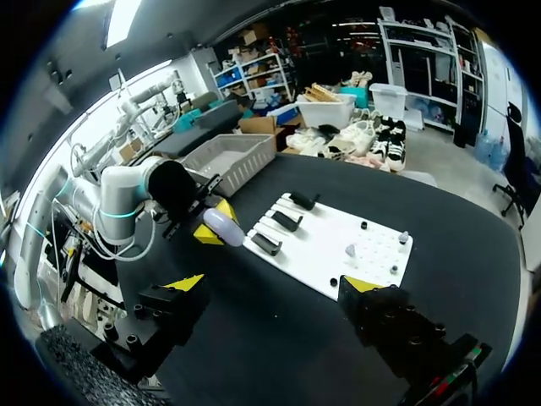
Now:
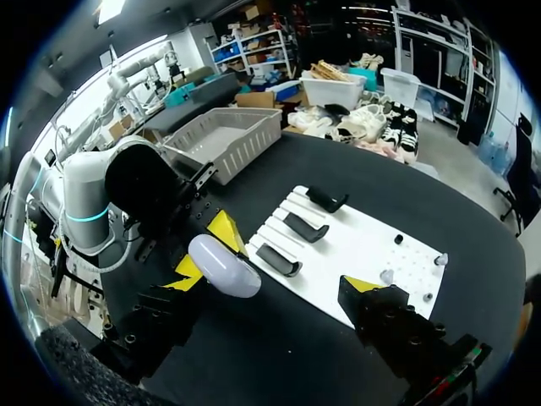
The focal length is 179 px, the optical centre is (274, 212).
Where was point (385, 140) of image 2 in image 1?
[373, 153]
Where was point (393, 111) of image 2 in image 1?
[382, 124]
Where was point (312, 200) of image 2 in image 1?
[295, 203]
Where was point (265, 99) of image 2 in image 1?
[265, 124]
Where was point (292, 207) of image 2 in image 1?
[280, 208]
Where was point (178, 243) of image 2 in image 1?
[197, 220]
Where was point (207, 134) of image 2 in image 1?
[214, 157]
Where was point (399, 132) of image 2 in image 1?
[386, 143]
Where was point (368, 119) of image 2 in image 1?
[357, 135]
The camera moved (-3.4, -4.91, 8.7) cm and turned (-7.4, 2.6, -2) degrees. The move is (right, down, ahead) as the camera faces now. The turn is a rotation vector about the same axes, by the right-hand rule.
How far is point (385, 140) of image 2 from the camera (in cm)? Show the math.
Same point in image 1: (373, 153)
Lens distortion: too large to triangulate
Depth ≈ 65.9 cm
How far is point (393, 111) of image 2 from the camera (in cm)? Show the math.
Same point in image 1: (382, 124)
Lens distortion: too large to triangulate
Depth ≈ 78.1 cm
